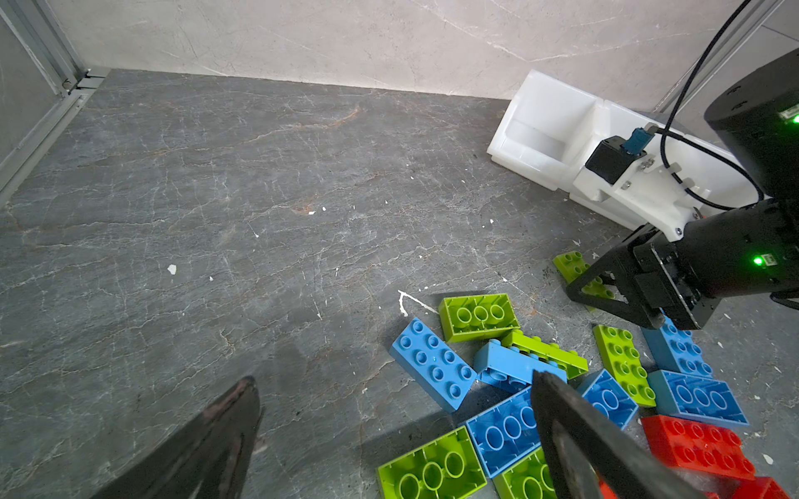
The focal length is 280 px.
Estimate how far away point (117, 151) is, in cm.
31.0
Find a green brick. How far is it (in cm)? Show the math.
Location: (475, 317)
Opposite edges: (476, 295), (481, 339)
Apparent span = √((481 − 476)² + (339 − 295)²) = 44 px
Real span ≈ 3.8 cm
Depth = focal length × real span / apparent span = 280 × 3.8 / 44 = 24.2 cm
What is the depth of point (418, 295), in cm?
27.1
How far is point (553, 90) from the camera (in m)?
0.455
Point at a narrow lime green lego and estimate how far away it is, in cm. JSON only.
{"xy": [439, 472], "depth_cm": 17.7}
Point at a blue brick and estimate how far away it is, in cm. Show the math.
Location: (423, 354)
Opposite edges: (417, 382), (449, 348)
Apparent span = √((449 − 417)² + (382 − 348)²) = 47 px
Real span ≈ 3.4 cm
Depth = focal length × real span / apparent span = 280 × 3.4 / 47 = 20.3 cm
